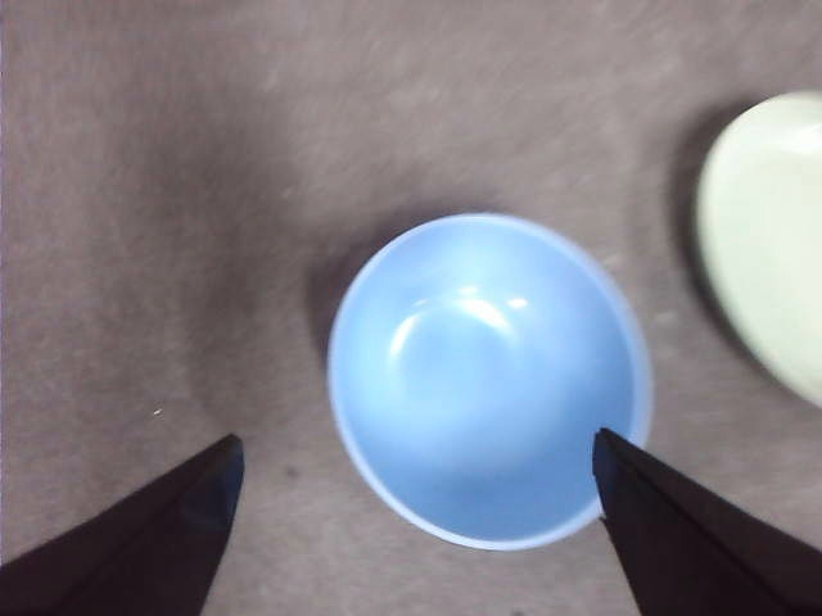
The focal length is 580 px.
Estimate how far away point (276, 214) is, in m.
0.29
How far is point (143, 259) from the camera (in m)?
0.27
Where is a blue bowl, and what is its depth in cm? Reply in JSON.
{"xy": [488, 377], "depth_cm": 28.4}
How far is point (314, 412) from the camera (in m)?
0.27
